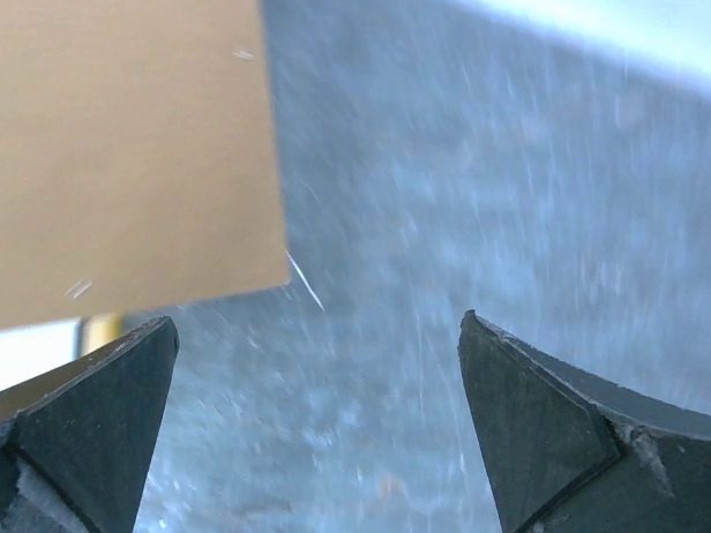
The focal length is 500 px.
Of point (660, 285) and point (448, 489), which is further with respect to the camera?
point (660, 285)

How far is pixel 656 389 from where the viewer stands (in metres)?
0.395

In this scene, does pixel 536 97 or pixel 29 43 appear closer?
pixel 29 43

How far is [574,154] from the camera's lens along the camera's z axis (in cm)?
45.2

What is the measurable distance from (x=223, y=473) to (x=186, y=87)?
0.245m

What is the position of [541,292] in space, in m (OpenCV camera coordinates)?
(0.147, 0.021, 0.405)

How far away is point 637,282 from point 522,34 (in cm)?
25.3

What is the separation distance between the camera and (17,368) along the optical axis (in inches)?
12.86

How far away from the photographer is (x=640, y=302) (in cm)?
41.6

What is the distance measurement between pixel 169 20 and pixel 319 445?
27.3 cm

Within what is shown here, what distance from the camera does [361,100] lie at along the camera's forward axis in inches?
17.17

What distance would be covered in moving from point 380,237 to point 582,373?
302mm

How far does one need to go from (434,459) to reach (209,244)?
0.228 metres

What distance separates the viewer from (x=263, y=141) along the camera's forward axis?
0.248 metres

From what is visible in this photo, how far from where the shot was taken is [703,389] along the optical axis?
0.402 meters

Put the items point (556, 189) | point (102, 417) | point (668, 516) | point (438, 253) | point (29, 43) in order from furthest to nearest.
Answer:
point (556, 189)
point (438, 253)
point (29, 43)
point (102, 417)
point (668, 516)

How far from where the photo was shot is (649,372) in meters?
0.399

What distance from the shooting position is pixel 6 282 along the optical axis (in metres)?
0.180

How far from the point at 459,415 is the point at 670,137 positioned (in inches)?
12.87

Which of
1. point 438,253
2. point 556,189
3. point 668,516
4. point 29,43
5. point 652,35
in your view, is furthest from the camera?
point 652,35

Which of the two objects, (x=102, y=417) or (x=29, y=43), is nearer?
(x=102, y=417)

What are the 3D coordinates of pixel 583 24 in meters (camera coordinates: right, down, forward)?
(0.220, -0.234, 0.498)

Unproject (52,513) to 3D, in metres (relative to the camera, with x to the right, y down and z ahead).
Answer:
(-0.050, 0.040, 0.077)
